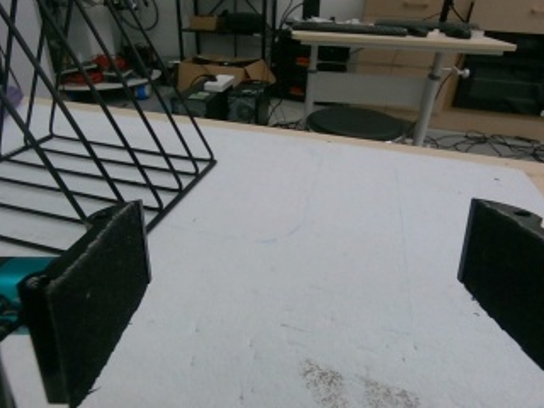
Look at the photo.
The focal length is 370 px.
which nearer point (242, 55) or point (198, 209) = point (198, 209)
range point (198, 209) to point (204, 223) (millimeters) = 19
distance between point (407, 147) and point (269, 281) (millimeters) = 306
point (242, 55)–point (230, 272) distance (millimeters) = 3202
